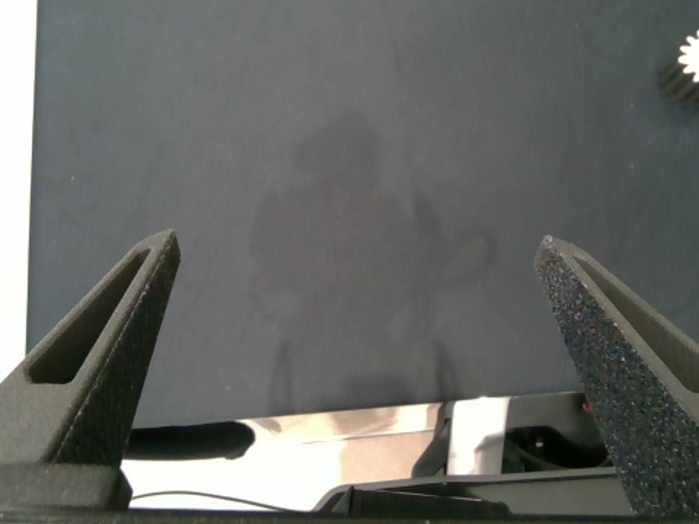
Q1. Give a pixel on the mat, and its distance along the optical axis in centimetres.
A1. [188, 175], 35 cm

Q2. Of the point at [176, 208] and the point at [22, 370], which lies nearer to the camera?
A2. the point at [22, 370]

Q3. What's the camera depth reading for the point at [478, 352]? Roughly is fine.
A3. 32 cm

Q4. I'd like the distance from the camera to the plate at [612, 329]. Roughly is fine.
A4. not in view

